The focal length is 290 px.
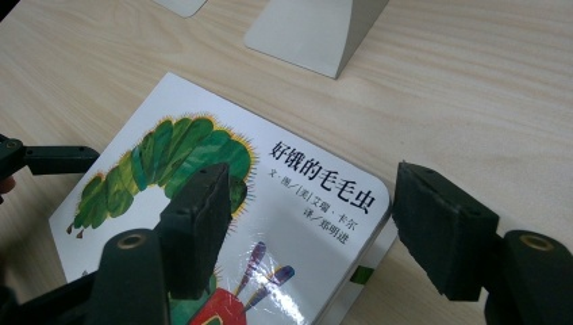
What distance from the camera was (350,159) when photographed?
0.16m

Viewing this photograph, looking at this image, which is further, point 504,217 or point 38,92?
point 38,92

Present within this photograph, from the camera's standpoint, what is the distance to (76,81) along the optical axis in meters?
0.27

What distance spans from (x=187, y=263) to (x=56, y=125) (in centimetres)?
26.6

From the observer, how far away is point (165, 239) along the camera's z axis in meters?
0.07

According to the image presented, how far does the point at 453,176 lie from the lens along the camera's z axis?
140mm

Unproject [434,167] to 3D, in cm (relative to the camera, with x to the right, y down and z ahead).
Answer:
(7.3, 0.2, 14.5)

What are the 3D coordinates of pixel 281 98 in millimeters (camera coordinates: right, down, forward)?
(-3, -41, 189)

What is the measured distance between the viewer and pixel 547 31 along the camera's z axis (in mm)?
150

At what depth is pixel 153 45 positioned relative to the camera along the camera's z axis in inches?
9.87

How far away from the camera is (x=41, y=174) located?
0.660 feet

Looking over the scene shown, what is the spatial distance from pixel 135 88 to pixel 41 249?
0.14m

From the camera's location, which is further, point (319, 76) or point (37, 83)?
point (37, 83)

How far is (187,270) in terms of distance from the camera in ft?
0.23

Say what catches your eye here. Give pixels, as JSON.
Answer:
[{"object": "cover", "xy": [304, 229]}]

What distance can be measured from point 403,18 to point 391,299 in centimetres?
16.0

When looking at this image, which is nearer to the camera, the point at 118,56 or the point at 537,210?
the point at 537,210

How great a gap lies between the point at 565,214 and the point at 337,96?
11.9 cm
